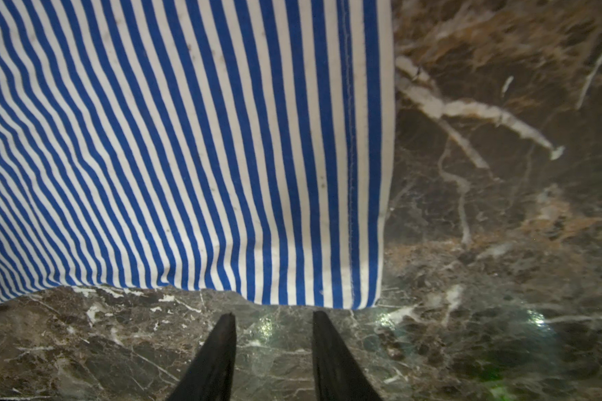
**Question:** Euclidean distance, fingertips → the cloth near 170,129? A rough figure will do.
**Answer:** 10 cm

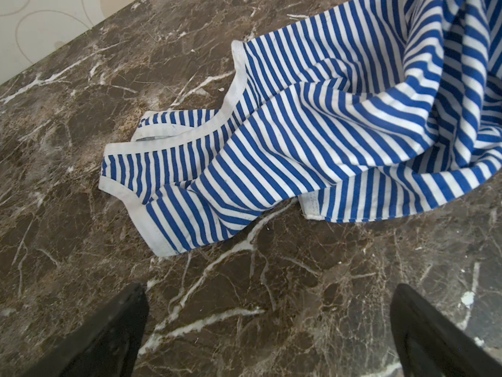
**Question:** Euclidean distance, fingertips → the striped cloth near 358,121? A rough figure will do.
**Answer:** 11 cm

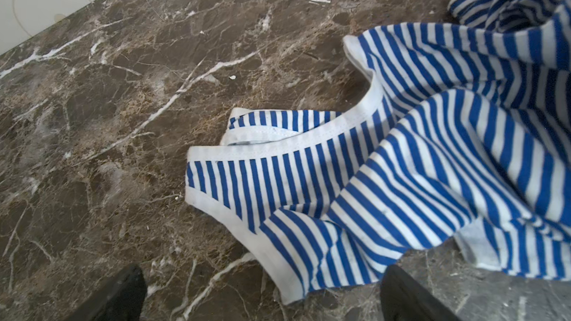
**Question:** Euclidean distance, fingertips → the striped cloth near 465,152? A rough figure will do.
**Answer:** 14 cm

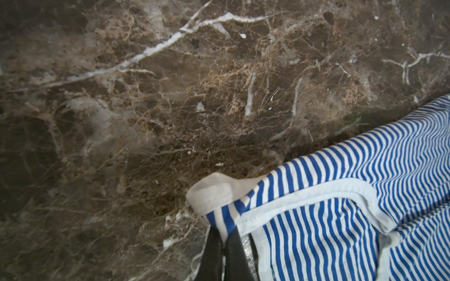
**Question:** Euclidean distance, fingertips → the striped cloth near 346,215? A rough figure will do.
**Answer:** 14 cm

